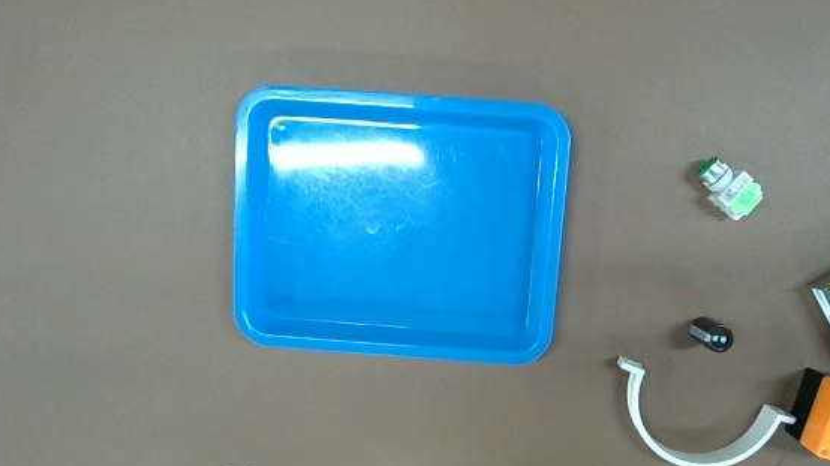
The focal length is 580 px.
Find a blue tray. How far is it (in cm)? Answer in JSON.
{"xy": [397, 102], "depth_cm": 56.5}
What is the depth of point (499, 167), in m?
0.602
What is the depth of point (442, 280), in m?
0.622
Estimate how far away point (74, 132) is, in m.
0.605
